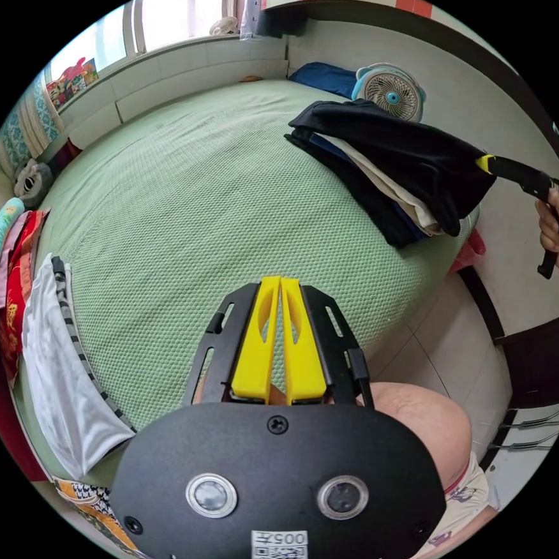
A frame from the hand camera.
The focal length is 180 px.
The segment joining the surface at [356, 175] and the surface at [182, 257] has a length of 0.362 metres.
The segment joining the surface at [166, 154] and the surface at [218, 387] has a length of 0.603 metres.
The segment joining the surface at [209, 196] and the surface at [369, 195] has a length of 0.313 metres.
